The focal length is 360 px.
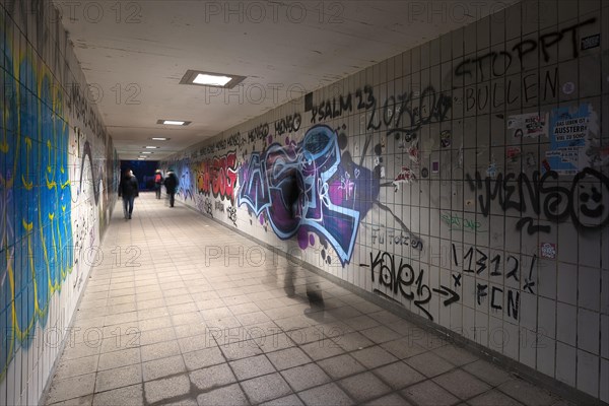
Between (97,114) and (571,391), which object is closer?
(571,391)

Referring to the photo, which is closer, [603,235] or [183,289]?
[603,235]

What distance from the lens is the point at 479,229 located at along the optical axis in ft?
11.0

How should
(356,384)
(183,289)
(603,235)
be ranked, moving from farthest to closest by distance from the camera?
(183,289) → (356,384) → (603,235)

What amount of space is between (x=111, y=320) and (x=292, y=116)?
14.9ft

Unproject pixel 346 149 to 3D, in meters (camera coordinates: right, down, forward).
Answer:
(0.62, -0.78, 5.30)

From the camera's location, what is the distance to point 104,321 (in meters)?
4.20

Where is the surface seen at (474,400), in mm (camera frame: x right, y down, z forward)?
(1290, 1498, 2748)

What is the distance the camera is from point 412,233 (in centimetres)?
414

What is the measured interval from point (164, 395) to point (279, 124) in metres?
5.66

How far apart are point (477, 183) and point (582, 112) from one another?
3.19 feet

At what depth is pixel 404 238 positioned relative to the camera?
14.0 feet

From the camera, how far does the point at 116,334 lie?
3861 mm

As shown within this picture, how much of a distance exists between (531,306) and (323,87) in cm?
425

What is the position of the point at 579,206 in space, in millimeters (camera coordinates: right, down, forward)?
(1999, 26, 2637)

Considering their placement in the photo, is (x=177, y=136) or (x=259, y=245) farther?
(x=177, y=136)

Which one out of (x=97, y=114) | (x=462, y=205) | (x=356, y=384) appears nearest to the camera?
(x=356, y=384)

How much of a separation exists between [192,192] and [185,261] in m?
10.6

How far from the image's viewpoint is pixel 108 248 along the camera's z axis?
27.1 feet

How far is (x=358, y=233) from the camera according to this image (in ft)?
16.7

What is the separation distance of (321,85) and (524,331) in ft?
14.2

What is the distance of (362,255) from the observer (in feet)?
16.5

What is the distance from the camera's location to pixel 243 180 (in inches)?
387
